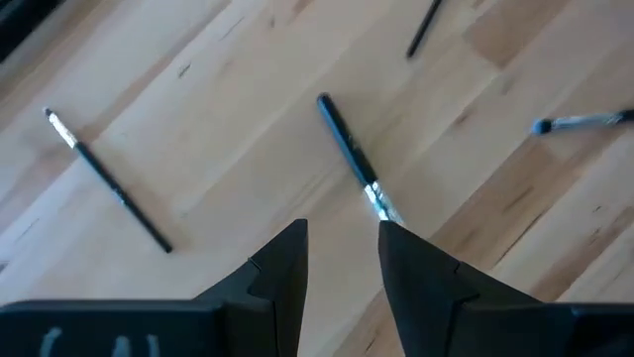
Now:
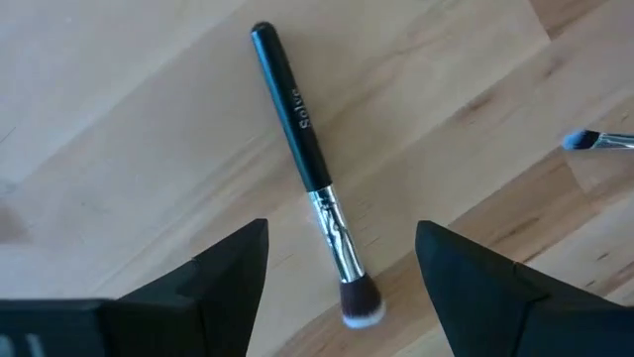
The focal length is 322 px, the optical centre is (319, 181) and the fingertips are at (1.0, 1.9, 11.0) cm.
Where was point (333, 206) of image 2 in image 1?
[381, 194]
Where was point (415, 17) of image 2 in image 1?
[411, 73]
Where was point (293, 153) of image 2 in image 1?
[351, 164]
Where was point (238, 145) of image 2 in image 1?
[315, 168]
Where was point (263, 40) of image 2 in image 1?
[324, 103]
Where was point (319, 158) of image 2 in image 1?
[368, 164]
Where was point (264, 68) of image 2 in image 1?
[327, 118]
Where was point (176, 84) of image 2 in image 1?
[276, 138]
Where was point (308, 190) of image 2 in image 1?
[364, 187]
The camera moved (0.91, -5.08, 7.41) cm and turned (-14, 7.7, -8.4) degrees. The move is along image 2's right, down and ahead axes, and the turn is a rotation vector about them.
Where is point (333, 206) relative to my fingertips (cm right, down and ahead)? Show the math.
In image 1: (381, 194)
Lens distortion: small
Corrected for the turn = (381, 194) rotated by (14, -7.7, 8.4) degrees = (341, 121)
Parallax in y = 121 − 206 = -85 px
Pixels from centre = 121 − 181 = -60 px
Depth = (focal length × move down − pixels from centre × move ahead) / parallax = (322 × (-5.08) − (-60) × 7.41) / (-85) = (-1635.76 − (-444.6)) / (-85) = -1191.16 / (-85) = 14.0 cm
Right of the camera = (x − centre x) × depth / focal length = (333 − 319) × 14.0 / 322 = 0.6 cm
Down from the camera = (y − centre y) × depth / focal length = (206 − 181) × 14.0 / 322 = 1.1 cm
Offset = (right, down, depth) − fingertips = (0.6, 1.1, 14.0) − (1.0, 1.9, 11.0) = (-0.4, -0.8, 3.0) cm
Between the fingers? no
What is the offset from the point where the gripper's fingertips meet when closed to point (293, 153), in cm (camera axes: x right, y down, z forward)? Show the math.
In image 1: (351, 164)
Lens distortion: small
Corrected for the turn = (351, 164) rotated by (14, -7.7, 8.4) degrees = (316, 85)
Parallax in y = 85 − 153 = -68 px
Pixels from centre = 85 − 181 = -96 px
Depth = (focal length × move down − pixels from centre × move ahead) / parallax = (322 × (-5.08) − (-96) × 7.41) / (-68) = (-1635.76 − (-711.36)) / (-68) = -924.4 / (-68) = 13.6 cm
Right of the camera = (x − centre x) × depth / focal length = (293 − 319) × 13.6 / 322 = -1.1 cm
Down from the camera = (y − centre y) × depth / focal length = (153 − 181) × 13.6 / 322 = -1.2 cm
Offset = (right, down, depth) − fingertips = (-1.1, -1.2, 13.6) − (1.0, 1.9, 11.0) = (-2.1, -3.1, 2.6) cm
Between the fingers? no
